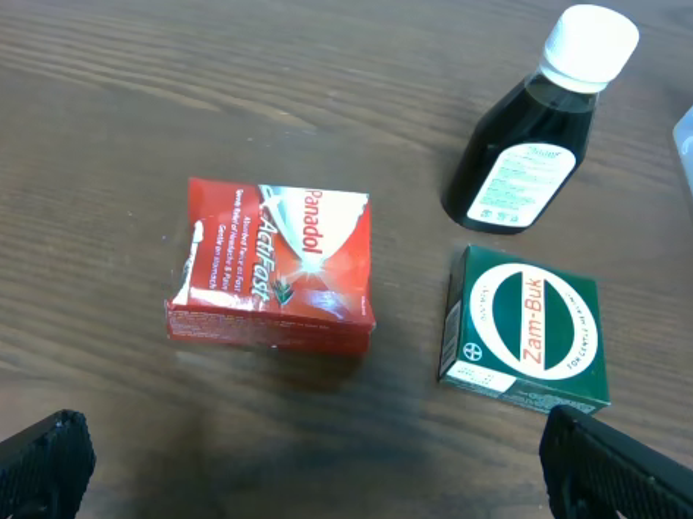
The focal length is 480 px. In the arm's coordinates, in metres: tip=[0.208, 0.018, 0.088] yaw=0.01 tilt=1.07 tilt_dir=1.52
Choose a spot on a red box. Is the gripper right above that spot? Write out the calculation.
Red box: at (274, 292)
Where the gripper would land: (272, 508)
Offset right in the picture ≈ -0.004 m
Offset up in the picture ≈ 0.074 m
Picture right, in the arm's axes = (cos(yaw), sin(yaw)) = (cos(0.01), sin(0.01)) = (1.000, 0.010)
Picture up, in the arm's axes = (-sin(yaw), cos(yaw)) = (-0.010, 1.000)
Move = offset right · picture right + offset up · picture up = -0.004 · (1.000, 0.010) + 0.074 · (-0.010, 1.000) = (-0.005, 0.074) m
Target = tip + move = (0.208, 0.018) + (-0.005, 0.074) = (0.203, 0.092) m
Distance to move = √((-0.005)² + 0.074²) = 0.074 m
Lined up (within 0.02 m)? 0.074 ≥ 0.02, so no
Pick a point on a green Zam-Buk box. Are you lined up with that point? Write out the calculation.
Green Zam-Buk box: at (522, 336)
Where the gripper would land: (272, 508)
Offset right in the picture ≈ 0.100 m
Offset up in the picture ≈ 0.063 m
Picture right, in the arm's axes = (cos(yaw), sin(yaw)) = (cos(0.01), sin(0.01)) = (1.000, 0.010)
Picture up, in the arm's axes = (-sin(yaw), cos(yaw)) = (-0.010, 1.000)
Move = offset right · picture right + offset up · picture up = 0.100 · (1.000, 0.010) + 0.063 · (-0.010, 1.000) = (0.099, 0.064) m
Target = tip + move = (0.208, 0.018) + (0.099, 0.064) = (0.307, 0.082) m
Distance to move = √(0.099² + 0.064²) = 0.118 m
Lined up (within 0.02 m)? 0.118 ≥ 0.02, so no
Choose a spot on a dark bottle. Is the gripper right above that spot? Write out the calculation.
Dark bottle: at (528, 145)
Where the gripper would land: (272, 508)
Offset right in the picture ≈ 0.103 m
Offset up in the picture ≈ 0.138 m
Picture right, in the arm's axes = (cos(yaw), sin(yaw)) = (cos(0.01), sin(0.01)) = (1.000, 0.010)
Picture up, in the arm's axes = (-sin(yaw), cos(yaw)) = (-0.010, 1.000)
Move = offset right · picture right + offset up · picture up = 0.103 · (1.000, 0.010) + 0.138 · (-0.010, 1.000) = (0.102, 0.139) m
Target = tip + move = (0.208, 0.018) + (0.102, 0.139) = (0.310, 0.157) m
Distance to move = √(0.102² + 0.139²) = 0.172 m
Lined up (within 0.02 m)? 0.172 ≥ 0.02, so no
